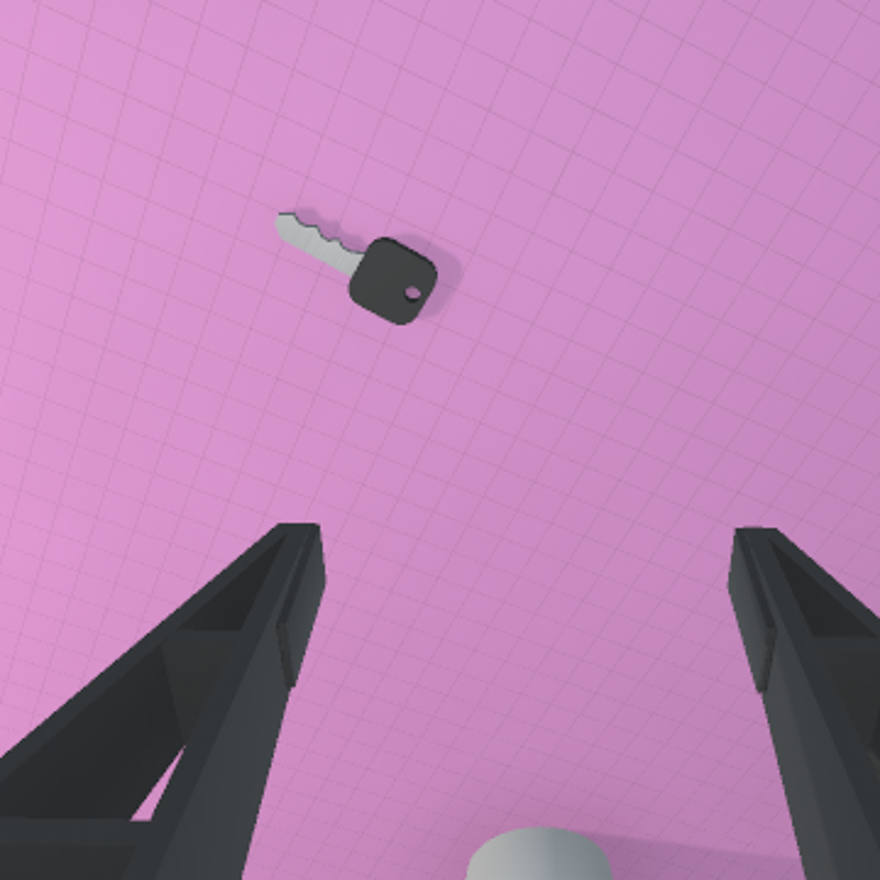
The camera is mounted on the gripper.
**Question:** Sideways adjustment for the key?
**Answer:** Maybe 3.8 cm to the left.

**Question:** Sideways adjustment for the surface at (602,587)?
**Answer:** Maybe 2.2 cm to the right.

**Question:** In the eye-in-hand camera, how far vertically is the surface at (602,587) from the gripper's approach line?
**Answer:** Target offset 12.1 cm down.

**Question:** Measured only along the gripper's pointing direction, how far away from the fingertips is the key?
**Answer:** Still 14.5 cm.

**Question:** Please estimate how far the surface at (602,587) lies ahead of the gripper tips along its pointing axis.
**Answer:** Approximately 15.2 cm.

